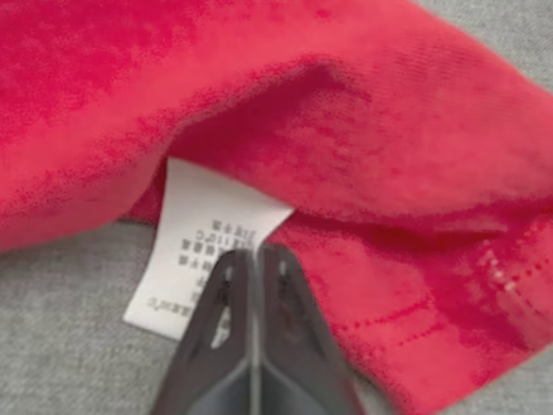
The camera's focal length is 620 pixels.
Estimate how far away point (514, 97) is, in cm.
9.8
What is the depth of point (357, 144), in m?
0.102
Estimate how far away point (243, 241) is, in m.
0.110
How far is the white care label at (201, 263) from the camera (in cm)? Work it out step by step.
True span ≈ 3.0 cm
Endpoints: (175, 338), (232, 179)
Span in pixels = √((232 − 175)² + (338 − 179)²) = 169 px
Depth = focal length × true span ÷ span in pixels = 620 × 3.0 ÷ 169 = 11.0 cm
